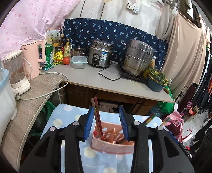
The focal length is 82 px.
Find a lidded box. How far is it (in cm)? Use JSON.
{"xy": [79, 62], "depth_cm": 65.3}
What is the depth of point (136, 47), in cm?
60.5
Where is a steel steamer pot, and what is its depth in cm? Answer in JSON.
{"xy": [138, 57], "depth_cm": 63.6}
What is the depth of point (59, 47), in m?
0.68
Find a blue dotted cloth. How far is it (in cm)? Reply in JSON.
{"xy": [59, 119], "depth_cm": 32.0}
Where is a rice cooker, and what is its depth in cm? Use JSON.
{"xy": [100, 54], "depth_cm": 70.5}
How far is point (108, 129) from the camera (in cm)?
24.1
